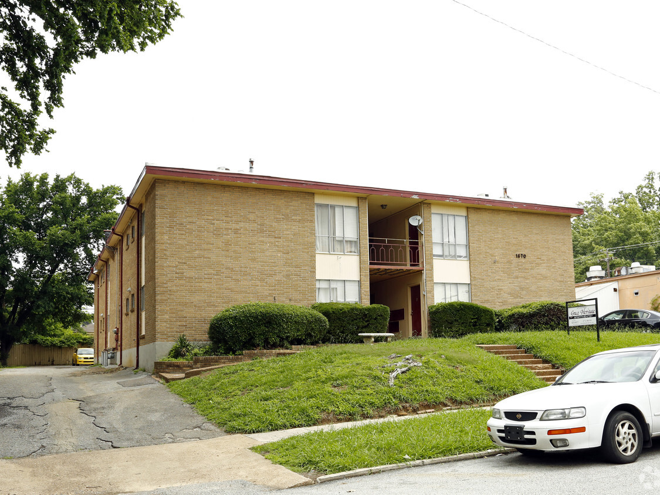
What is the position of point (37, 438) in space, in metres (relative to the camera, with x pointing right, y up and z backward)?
(-4.79, -3.14, -9.93)

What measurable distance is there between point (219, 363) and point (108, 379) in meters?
4.70

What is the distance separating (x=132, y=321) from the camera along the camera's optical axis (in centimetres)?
2337

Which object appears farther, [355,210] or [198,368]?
[355,210]

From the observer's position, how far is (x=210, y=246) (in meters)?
19.9

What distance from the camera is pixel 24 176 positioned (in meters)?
39.3

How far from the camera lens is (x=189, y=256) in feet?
64.2

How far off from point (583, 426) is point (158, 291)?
1466 cm

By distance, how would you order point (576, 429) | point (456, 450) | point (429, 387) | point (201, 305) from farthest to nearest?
point (201, 305) > point (429, 387) > point (456, 450) > point (576, 429)

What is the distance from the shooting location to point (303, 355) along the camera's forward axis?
15.4m

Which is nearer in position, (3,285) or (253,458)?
(253,458)

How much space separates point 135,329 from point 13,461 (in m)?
14.1

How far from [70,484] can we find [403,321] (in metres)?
19.1

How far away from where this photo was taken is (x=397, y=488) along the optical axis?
658cm

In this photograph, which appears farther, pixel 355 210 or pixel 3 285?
pixel 3 285

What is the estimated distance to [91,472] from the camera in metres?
8.01

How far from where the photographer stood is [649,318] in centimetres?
2428

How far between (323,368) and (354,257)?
969 centimetres

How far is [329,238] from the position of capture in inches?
874

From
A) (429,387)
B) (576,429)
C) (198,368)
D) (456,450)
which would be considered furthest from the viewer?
(198,368)

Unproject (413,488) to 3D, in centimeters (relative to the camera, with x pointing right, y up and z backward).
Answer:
(89, -259, -648)

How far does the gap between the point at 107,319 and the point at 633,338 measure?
25.1 metres

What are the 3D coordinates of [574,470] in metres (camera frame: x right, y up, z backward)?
(2.78, -2.55, -6.89)
